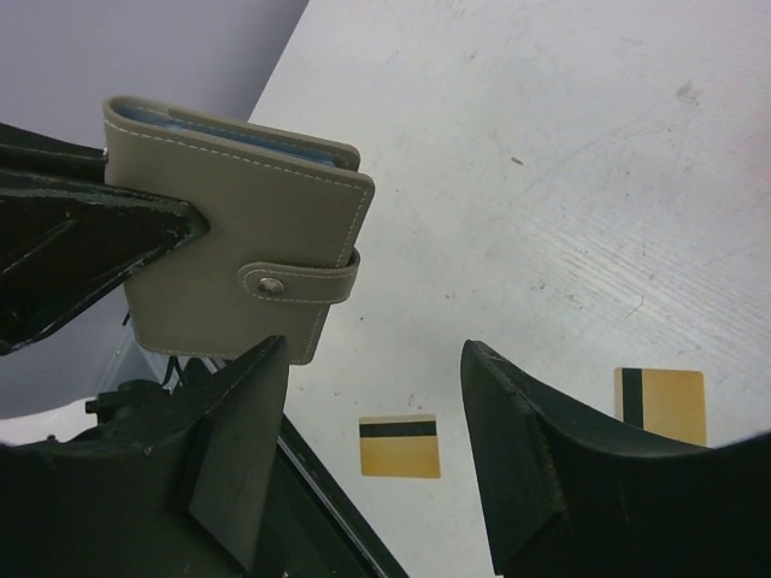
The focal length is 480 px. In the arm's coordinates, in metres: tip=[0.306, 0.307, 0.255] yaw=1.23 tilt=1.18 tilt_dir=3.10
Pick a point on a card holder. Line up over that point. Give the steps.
Card holder: pixel (282, 198)
Where the gripper would land: (578, 373)
Error right in the image ≈ -0.017 m
Error up in the image ≈ 0.046 m
Image right, in the arm's axes = (cos(yaw), sin(yaw)) = (cos(1.23), sin(1.23)) = (0.334, 0.942)
Image up, in the arm's axes = (-sin(yaw), cos(yaw)) = (-0.942, 0.334)
Move = error right × image right + error up × image up = -0.017 × (0.334, 0.942) + 0.046 × (-0.942, 0.334) = (-0.049, -0.001) m
Goal = tip + move = (0.306, 0.307) + (-0.049, -0.001) = (0.257, 0.306) m
Length of the move = √((-0.049)² + (-0.001)²) = 0.049 m
Lined up already (within 0.02 m)? 0.049 ≥ 0.02, so no
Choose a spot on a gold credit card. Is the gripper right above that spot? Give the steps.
Gold credit card: pixel (400, 444)
Where the gripper would land: (578, 373)
Error right in the image ≈ -0.159 m
Error up in the image ≈ -0.060 m
Image right, in the arm's axes = (cos(yaw), sin(yaw)) = (cos(1.23), sin(1.23)) = (0.334, 0.942)
Image up, in the arm's axes = (-sin(yaw), cos(yaw)) = (-0.942, 0.334)
Move = error right × image right + error up × image up = -0.159 × (0.334, 0.942) + (-0.060) × (-0.942, 0.334) = (0.003, -0.170) m
Goal = tip + move = (0.306, 0.307) + (0.003, -0.170) = (0.309, 0.137) m
Length of the move = √(0.003² + (-0.170)²) = 0.170 m
Lined up (within 0.02 m)? 0.170 ≥ 0.02, so no
